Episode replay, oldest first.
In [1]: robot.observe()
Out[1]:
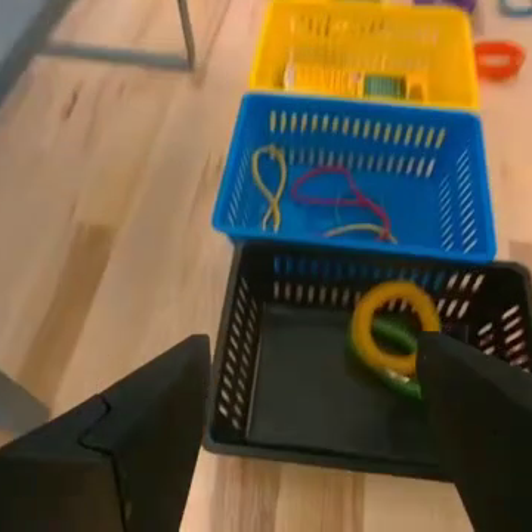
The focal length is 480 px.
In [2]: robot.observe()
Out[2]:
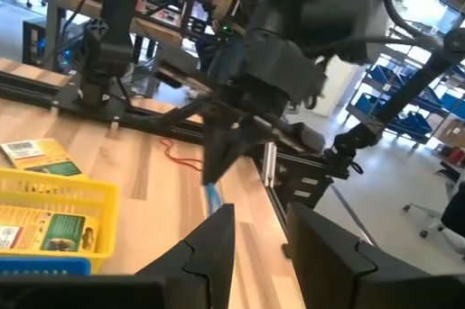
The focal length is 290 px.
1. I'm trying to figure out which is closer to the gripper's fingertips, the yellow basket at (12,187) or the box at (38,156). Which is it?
The yellow basket.
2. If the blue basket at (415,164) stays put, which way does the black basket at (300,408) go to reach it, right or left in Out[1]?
Right.
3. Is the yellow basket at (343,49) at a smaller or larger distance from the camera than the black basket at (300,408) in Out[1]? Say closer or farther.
Farther.
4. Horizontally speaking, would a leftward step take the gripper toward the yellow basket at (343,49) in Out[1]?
No.
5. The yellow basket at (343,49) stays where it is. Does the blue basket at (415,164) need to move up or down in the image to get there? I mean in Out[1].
Up.
